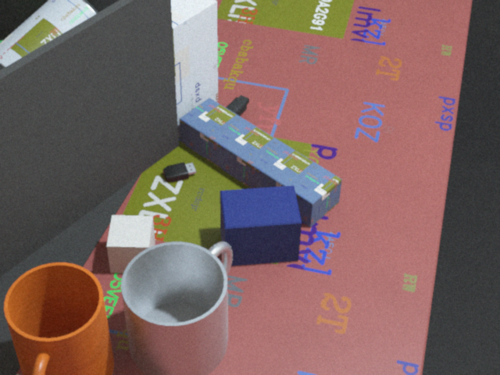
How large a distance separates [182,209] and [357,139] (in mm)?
224

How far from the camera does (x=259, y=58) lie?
114.7cm

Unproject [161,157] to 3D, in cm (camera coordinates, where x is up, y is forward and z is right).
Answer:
(3.3, 101.6, -9.8)

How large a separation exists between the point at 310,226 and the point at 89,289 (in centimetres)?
26.0

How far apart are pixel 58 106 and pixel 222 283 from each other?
22.2cm

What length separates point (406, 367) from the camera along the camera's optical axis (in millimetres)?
836

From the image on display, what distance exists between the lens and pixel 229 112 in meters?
1.019

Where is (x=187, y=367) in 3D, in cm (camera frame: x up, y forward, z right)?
(-15.8, 80.3, -5.5)

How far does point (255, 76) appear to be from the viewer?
112.1cm

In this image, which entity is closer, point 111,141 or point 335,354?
point 335,354

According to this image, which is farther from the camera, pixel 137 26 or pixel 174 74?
pixel 174 74

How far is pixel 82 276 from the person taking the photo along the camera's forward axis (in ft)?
2.577

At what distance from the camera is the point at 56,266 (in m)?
0.783

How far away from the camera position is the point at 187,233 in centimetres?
94.4

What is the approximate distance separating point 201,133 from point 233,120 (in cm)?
4.0

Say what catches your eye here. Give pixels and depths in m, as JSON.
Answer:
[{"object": "block", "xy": [261, 224], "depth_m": 0.874}, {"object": "box", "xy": [258, 158], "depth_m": 0.969}]

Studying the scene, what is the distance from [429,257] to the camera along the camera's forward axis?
0.927m

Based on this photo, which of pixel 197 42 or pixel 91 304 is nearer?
pixel 91 304
